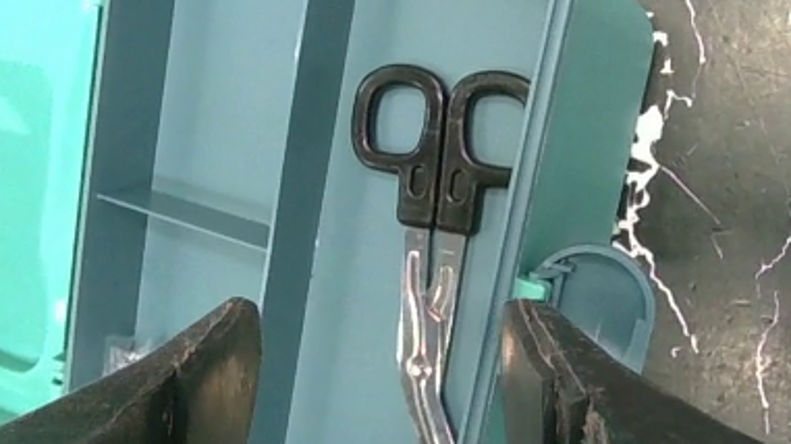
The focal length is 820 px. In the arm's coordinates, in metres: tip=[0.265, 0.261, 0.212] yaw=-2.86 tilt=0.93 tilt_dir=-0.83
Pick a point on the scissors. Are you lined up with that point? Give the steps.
Scissors: at (443, 181)
Spot straight below the gripper: (538, 264)
Error right in the image ≈ -0.032 m
Error up in the image ≈ 0.021 m
Image right, in the arm's axes = (cos(yaw), sin(yaw)) = (cos(-2.86), sin(-2.86)) = (-0.961, -0.278)
Image up, in the arm's axes = (-sin(yaw), cos(yaw)) = (0.278, -0.961)
Move = error right * image right + error up * image up = -0.032 * (-0.961, -0.278) + 0.021 * (0.278, -0.961) = (0.037, -0.011) m
Goal = tip + move = (0.265, 0.261) + (0.037, -0.011) = (0.302, 0.250) m
Length of the move = sqrt(0.037^2 + (-0.011)^2) = 0.039 m
Lined up (within 0.02 m)? 0.039 >= 0.02, so no
